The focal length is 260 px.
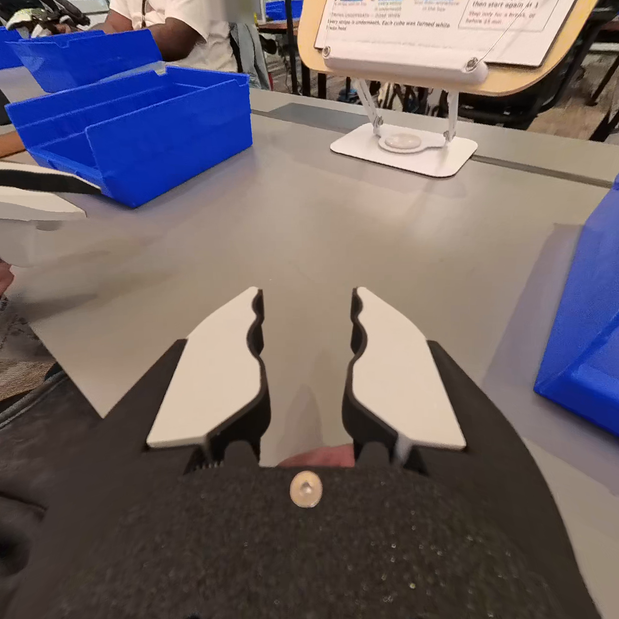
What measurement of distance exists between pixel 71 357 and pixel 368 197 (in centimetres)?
38.0

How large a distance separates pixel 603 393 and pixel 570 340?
3.6 centimetres

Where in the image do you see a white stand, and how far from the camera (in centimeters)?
(405, 150), 44.5 centimeters

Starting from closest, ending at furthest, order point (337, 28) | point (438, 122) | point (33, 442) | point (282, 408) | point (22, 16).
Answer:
point (282, 408) → point (33, 442) → point (337, 28) → point (438, 122) → point (22, 16)

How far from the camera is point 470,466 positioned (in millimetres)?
57

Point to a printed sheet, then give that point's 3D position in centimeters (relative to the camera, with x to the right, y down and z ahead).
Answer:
(432, 26), at (14.1, -32.7, 29.9)

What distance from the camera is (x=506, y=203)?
34.7cm

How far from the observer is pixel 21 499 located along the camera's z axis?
0.671ft

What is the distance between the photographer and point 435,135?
487 millimetres

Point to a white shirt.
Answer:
(208, 24)

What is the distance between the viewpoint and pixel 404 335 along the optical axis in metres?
0.094

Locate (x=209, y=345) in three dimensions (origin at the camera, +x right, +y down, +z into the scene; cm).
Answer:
(-3.4, 1.2, 8.9)

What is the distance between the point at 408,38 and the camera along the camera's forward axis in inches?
12.33

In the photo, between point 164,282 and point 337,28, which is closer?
point 164,282

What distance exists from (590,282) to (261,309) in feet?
0.755

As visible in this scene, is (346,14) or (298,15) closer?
(346,14)

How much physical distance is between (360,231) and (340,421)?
22.6cm

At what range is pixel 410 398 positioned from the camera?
72 millimetres

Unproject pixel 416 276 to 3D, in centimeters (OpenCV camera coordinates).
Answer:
(11.0, -3.4, 26.9)

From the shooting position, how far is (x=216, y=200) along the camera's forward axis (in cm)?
37.9
